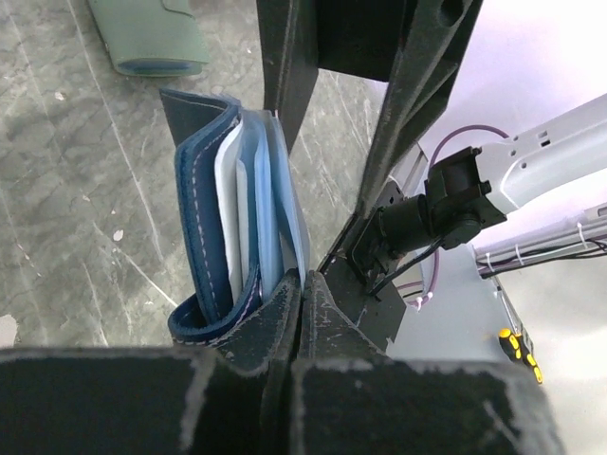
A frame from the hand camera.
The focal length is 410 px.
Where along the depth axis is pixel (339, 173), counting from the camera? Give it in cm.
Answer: Depth: 49.6 cm.
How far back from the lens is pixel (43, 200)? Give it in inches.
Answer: Depth: 9.3 in.
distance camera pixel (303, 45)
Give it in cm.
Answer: Looks like 16.9 cm.
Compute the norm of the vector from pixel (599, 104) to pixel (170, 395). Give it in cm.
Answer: That's roughly 43.1 cm.
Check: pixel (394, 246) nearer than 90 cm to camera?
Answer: yep
